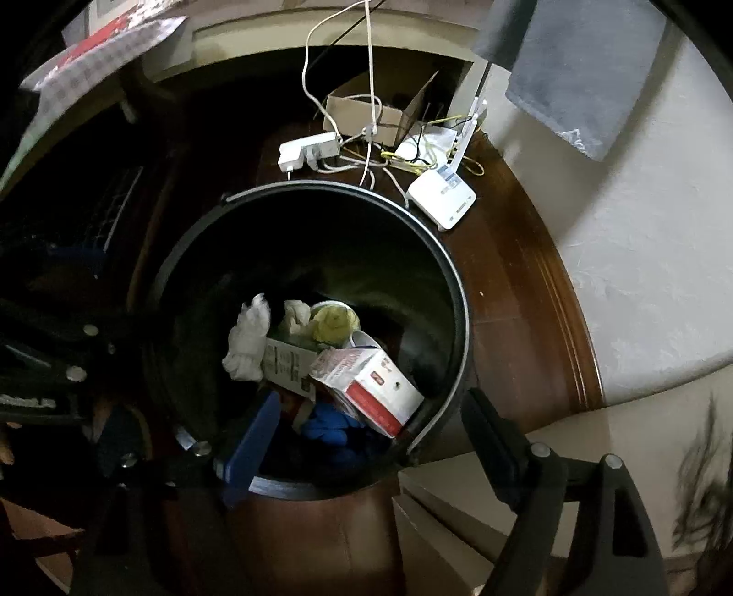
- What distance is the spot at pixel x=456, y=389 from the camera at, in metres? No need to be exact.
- About 0.16 metres
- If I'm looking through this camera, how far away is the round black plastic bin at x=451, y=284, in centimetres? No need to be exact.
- About 20 centimetres
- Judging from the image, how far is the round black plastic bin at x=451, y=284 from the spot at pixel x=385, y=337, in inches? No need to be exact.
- About 7 inches
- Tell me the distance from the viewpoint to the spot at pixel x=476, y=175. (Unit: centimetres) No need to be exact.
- About 61 centimetres
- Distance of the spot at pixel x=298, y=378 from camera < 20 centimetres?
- Nope
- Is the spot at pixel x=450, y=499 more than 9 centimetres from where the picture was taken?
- Yep
